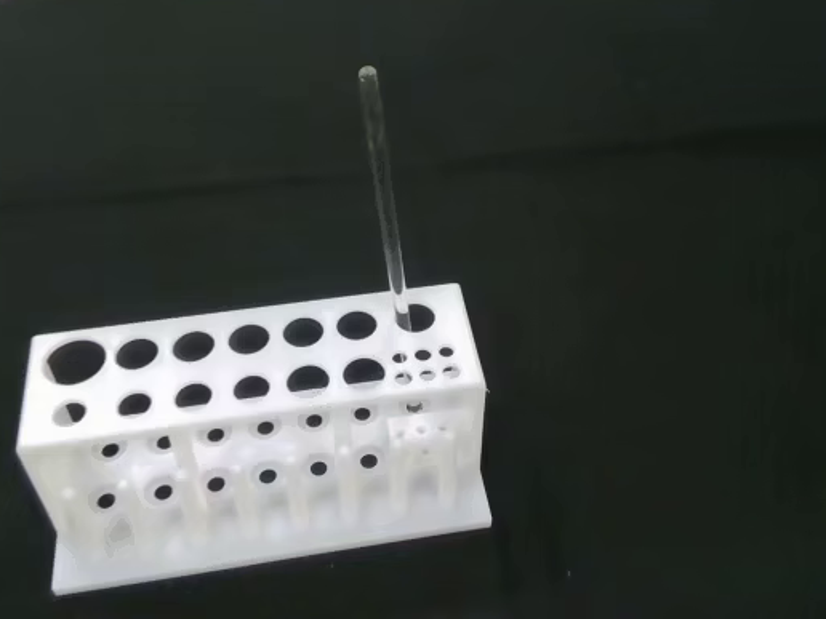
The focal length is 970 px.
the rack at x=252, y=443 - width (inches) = 5
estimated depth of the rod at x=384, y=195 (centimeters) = 46
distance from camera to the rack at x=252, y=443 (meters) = 0.51
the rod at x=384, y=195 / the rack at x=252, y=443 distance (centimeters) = 15
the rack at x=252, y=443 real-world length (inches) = 9
